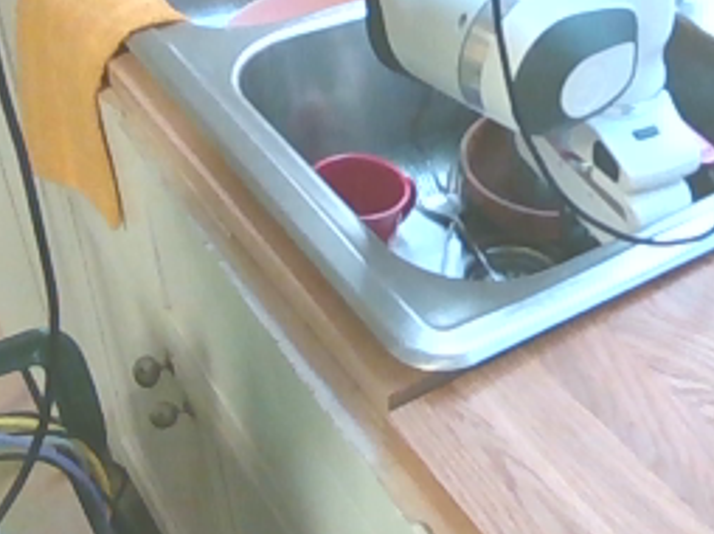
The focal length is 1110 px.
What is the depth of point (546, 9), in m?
0.676
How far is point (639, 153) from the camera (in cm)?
76.0
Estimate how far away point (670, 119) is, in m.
0.784
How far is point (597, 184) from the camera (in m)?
0.825
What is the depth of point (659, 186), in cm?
76.5
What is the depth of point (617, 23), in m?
0.692
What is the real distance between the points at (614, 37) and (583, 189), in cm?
18.5
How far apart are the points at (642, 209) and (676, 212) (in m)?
0.027
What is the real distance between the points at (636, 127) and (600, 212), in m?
0.082
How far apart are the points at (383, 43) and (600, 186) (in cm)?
19.9
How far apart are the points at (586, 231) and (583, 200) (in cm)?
3.6
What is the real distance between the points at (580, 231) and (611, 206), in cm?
8.7
